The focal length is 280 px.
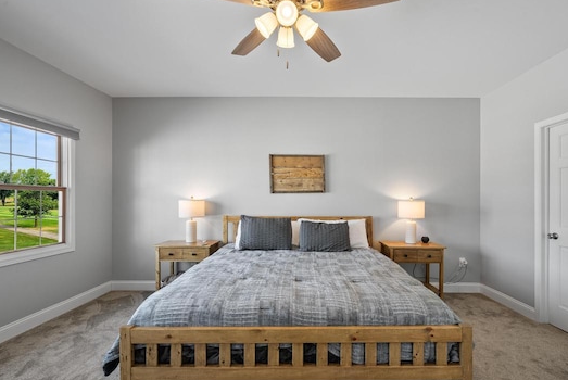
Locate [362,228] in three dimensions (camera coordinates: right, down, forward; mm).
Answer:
(969, 477, 3318)

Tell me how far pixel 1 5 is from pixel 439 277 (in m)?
4.69

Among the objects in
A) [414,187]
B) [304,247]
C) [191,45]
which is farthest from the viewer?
[414,187]

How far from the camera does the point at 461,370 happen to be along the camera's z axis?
1.39 meters

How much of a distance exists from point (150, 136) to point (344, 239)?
114 inches

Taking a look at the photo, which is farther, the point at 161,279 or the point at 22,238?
the point at 161,279

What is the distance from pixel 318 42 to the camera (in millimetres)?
1995

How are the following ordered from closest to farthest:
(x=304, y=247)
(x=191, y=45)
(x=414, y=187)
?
(x=191, y=45), (x=304, y=247), (x=414, y=187)

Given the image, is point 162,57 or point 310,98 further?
point 310,98

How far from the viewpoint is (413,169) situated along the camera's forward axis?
3.62 m

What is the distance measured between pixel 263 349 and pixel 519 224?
10.2 ft

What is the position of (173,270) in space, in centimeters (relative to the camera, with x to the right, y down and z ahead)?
(-141, 105, 363)

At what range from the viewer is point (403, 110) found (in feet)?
12.0

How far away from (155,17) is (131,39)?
447 mm

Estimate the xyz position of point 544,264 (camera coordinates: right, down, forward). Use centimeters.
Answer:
(263, 75, 258)

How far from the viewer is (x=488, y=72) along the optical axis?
287 centimetres

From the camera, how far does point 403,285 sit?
1796 millimetres

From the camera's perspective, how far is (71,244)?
3.27 m

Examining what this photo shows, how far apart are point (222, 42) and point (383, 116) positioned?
2234 millimetres

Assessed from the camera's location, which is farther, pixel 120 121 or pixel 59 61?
pixel 120 121

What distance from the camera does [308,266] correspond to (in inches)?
93.9

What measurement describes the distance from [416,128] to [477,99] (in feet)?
2.93

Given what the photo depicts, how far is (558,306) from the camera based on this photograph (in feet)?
7.99
